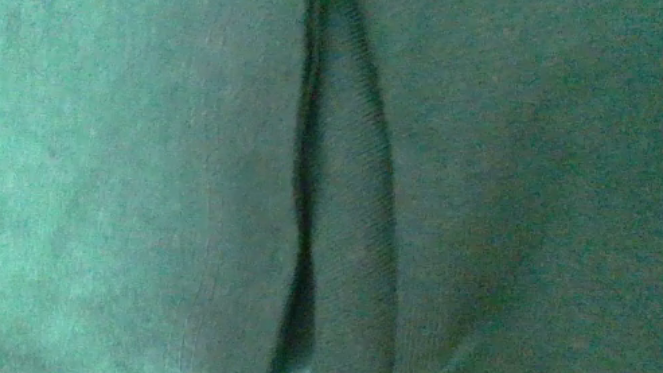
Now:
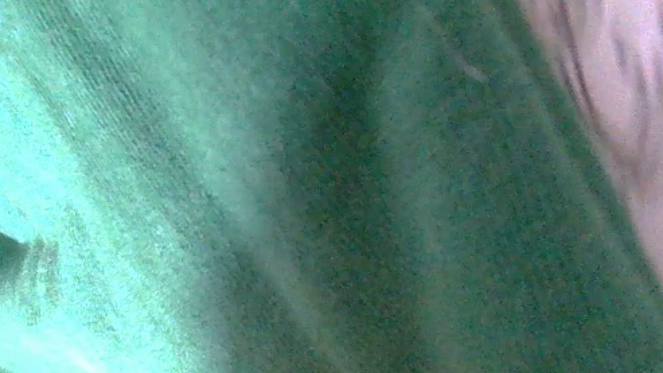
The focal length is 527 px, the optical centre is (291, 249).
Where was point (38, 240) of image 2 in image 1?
out of view
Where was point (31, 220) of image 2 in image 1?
out of view
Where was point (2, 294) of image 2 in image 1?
out of view
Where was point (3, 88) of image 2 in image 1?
out of view
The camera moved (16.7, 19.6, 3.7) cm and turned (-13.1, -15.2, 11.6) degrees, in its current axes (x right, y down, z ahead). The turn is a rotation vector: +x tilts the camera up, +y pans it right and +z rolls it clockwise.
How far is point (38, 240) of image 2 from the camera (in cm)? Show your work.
Same point in image 1: out of view, so can't triangulate
Depth by eye ~ 14.1 cm
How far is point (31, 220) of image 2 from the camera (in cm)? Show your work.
Same point in image 1: out of view, so can't triangulate
Depth by eye ~ 13.7 cm
